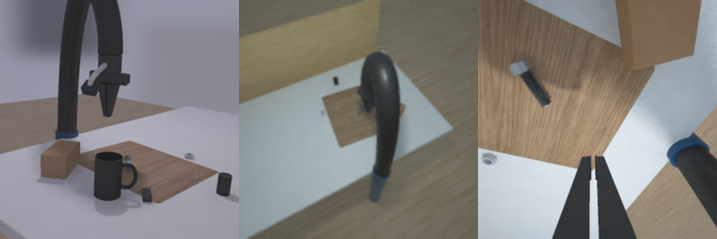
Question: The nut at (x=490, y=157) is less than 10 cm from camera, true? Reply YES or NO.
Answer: NO.

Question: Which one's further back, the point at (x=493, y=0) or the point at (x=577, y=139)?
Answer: point at (x=577, y=139)

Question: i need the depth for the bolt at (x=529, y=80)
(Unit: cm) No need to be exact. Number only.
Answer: 19

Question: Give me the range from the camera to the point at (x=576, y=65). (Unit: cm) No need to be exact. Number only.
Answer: 21

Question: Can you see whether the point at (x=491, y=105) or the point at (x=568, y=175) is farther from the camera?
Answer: point at (x=568, y=175)

